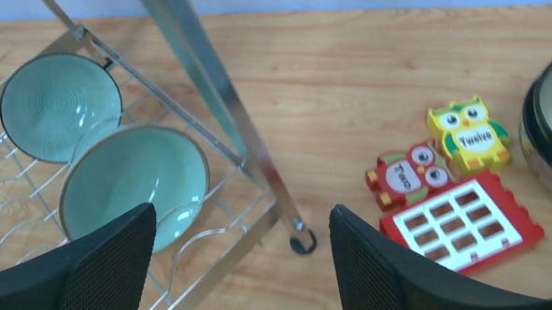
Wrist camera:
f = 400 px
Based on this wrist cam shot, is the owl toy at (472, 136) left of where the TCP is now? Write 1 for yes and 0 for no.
0
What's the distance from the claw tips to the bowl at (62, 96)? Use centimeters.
33.8 centimeters.
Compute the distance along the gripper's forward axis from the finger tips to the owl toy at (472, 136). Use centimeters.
16.1 centimeters.
